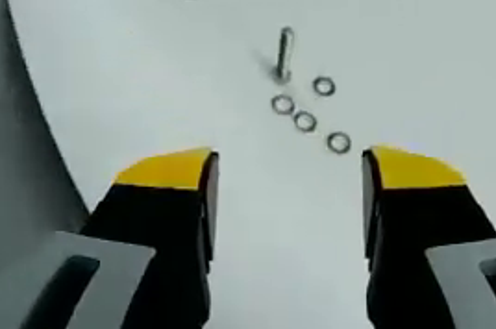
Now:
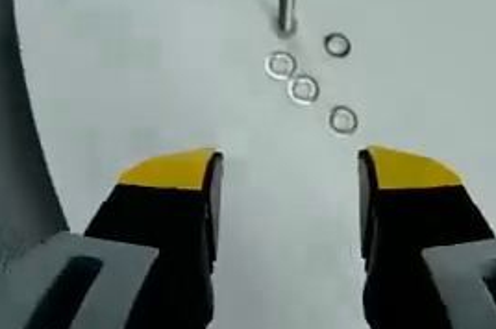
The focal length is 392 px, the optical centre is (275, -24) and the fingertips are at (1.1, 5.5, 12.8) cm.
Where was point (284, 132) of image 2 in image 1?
[287, 157]
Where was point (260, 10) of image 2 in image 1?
[257, 63]
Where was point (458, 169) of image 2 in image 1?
[459, 170]
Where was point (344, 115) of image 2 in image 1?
[339, 138]
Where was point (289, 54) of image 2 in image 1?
[288, 96]
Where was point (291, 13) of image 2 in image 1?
[287, 65]
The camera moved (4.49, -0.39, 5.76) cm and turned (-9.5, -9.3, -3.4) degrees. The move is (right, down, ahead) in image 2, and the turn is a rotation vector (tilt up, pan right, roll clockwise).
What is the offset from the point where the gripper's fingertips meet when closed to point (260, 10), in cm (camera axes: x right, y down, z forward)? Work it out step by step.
Match in image 1: (257, 63)
Lens distortion: small
Without the rotation = (257, 63) rotated by (9.5, 9.3, 3.4) degrees = (317, -3)
Shift in x = 317 - 260 = 57 px
Pixels from centre = 317 - 275 = 42 px
Depth = (focal length * move right - pixels from centre * move ahead) / shift = (392 * 4.49 - 42 * 5.76) / 57 = (1760.08 - 241.92) / 57 = 1518.16 / 57 = 26.6 cm
Right of the camera = (x - centre x) * depth / focal length = (260 - 275) * 26.6 / 392 = -1.0 cm
Down from the camera = (y - centre y) * depth / focal length = (10 - (-24)) * 26.6 / 392 = 2.3 cm
From the fingertips = (right, down, depth) - fingertips = (-1.0, 2.3, 26.6) - (1.1, 5.5, 12.8) = (-2.1, -3.2, 13.8) cm
Between the fingers? no
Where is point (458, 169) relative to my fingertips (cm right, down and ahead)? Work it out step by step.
Match in image 1: (459, 170)
Lens distortion: too large to triangulate
Depth: about 19.6 cm
Right of the camera: about 10.9 cm
Down from the camera: about 11.6 cm
From the fingertips = (right, down, depth) - fingertips = (10.9, 11.6, 19.6) - (1.1, 5.5, 12.8) = (9.8, 6.1, 6.8) cm
Between the fingers? no
